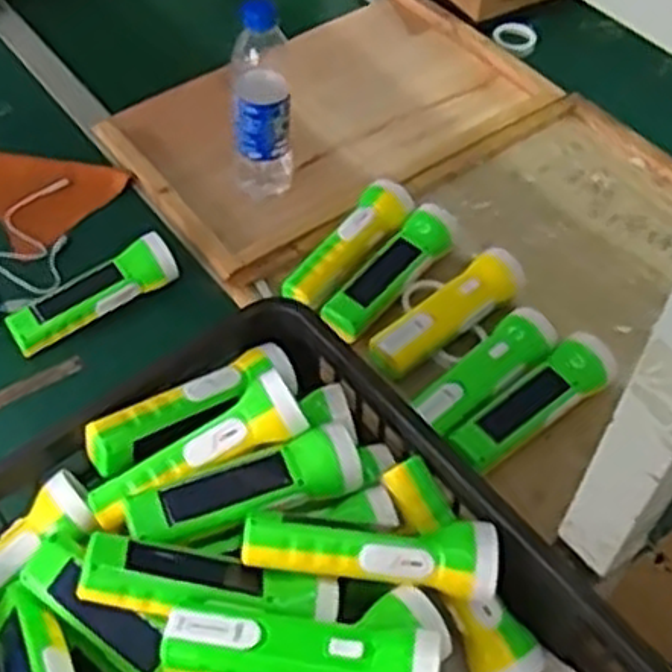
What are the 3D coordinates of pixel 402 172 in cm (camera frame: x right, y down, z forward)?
(7.4, -18.4, 108.1)

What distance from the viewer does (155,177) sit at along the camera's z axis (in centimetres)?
106.7

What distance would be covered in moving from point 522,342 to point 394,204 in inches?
7.66

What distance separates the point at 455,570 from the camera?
643 millimetres

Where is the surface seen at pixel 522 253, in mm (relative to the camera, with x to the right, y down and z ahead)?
(199, -90, 1046)

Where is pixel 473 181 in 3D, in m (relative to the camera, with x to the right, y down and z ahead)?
(0.152, -0.172, 1.073)

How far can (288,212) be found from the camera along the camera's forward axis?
1.047 metres

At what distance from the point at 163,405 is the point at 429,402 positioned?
233 millimetres

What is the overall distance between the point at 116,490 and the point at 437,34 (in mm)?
768

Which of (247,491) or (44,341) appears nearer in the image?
(247,491)

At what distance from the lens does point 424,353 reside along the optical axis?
2.894 ft

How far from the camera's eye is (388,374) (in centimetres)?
86.3

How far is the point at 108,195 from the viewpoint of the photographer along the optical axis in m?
1.048

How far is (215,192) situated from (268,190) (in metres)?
0.066

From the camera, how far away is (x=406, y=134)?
3.646 feet

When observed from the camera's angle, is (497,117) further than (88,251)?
Yes

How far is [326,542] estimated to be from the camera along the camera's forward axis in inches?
25.27

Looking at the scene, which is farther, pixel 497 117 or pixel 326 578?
pixel 497 117

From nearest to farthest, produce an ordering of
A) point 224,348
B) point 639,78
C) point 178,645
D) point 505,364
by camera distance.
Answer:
point 178,645, point 224,348, point 505,364, point 639,78

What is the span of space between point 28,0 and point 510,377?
1191 millimetres

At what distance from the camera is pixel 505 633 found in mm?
690

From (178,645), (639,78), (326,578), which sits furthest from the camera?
(639,78)

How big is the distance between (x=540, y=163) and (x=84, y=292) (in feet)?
1.716
